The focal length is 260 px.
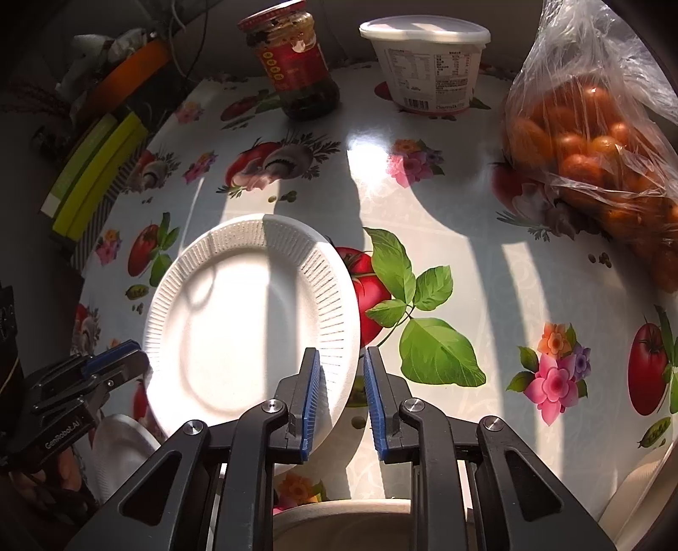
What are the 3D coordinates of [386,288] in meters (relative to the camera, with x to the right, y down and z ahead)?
(0.028, 0.000, 0.147)

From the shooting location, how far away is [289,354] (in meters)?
0.142

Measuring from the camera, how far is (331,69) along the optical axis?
283 millimetres

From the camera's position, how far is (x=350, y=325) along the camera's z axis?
12.5cm

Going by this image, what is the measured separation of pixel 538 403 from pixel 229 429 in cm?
14.7

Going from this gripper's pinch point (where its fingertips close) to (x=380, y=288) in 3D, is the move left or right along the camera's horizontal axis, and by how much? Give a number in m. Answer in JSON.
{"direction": "right", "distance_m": 0.023}

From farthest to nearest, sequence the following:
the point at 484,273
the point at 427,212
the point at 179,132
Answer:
the point at 179,132, the point at 427,212, the point at 484,273

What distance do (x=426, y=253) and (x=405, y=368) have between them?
68mm

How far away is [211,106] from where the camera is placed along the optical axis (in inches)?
12.78

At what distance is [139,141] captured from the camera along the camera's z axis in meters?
0.351

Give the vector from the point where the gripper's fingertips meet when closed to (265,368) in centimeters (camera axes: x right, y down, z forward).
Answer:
(-4.3, 1.0, 1.4)

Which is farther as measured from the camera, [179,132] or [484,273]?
[179,132]

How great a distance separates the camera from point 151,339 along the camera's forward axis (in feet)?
0.533

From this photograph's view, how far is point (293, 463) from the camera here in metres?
0.064

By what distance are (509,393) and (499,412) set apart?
1.1 cm

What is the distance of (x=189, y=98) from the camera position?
305 millimetres

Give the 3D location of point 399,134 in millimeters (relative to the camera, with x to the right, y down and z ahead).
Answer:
(53, -131, 192)

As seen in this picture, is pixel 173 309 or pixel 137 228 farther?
pixel 137 228

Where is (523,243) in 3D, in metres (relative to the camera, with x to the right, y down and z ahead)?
(0.117, -0.028, 0.133)

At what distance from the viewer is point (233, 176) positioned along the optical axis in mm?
229

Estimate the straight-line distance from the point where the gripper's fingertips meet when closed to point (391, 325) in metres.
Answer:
0.034

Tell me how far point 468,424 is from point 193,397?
0.164m

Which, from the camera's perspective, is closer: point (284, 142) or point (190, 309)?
point (190, 309)

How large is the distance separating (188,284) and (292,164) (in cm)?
13.4

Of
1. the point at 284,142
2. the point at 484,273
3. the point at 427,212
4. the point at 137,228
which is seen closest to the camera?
the point at 484,273

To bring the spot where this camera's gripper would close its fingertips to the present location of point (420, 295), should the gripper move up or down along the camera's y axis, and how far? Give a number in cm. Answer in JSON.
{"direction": "up", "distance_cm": 3.3}

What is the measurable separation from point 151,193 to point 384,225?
335 mm
